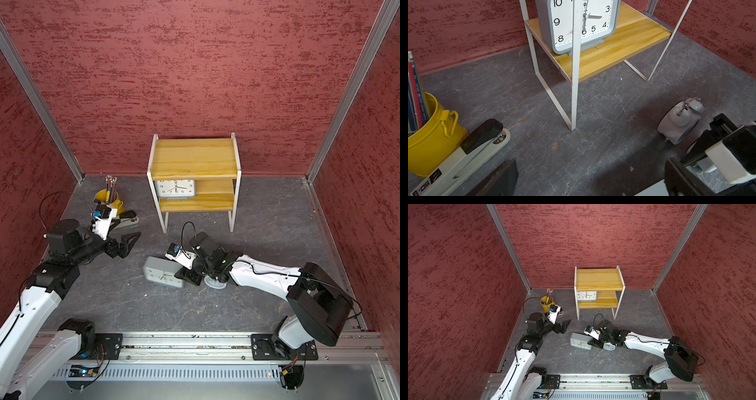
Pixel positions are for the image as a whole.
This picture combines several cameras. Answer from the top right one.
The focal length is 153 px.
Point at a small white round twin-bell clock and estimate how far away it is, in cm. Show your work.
Location: (679, 121)
Edges: (665, 136), (700, 101)
Size in pixels = sqrt((700 - 665)^2 + (136 - 101)^2) = 49 px
Real size ≈ 10.0 cm
Depth = focal length * real size / size in pixels = 153 * 10.0 / 49 = 31.2 cm
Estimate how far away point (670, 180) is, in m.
0.089
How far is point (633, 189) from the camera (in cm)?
29.5
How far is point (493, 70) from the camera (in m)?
0.448
